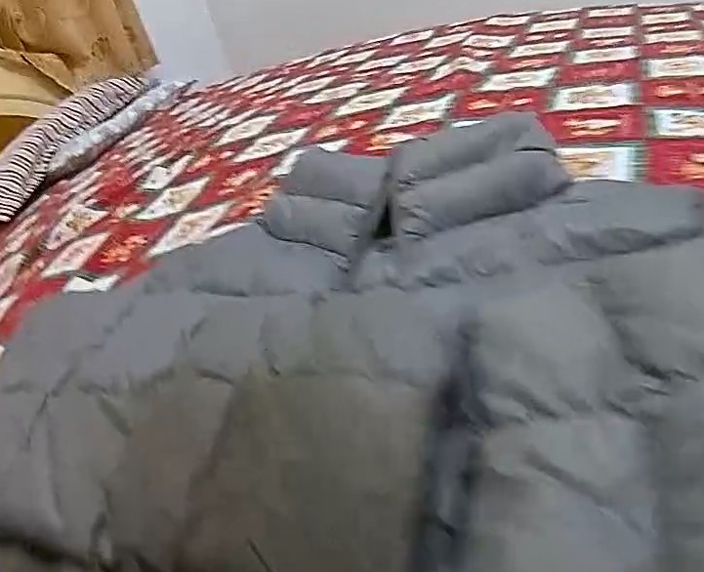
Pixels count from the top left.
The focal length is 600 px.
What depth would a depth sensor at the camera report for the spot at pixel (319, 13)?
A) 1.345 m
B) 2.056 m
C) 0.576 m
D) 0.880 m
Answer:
B
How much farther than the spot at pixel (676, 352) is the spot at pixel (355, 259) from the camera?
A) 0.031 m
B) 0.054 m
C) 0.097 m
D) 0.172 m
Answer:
D
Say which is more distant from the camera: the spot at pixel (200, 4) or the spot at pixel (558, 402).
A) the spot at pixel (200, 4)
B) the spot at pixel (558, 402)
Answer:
A
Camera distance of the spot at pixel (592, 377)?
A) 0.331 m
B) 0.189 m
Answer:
B
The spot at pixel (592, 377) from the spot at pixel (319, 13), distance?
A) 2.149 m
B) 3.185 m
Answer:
A
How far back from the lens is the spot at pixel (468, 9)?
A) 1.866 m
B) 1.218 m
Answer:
A
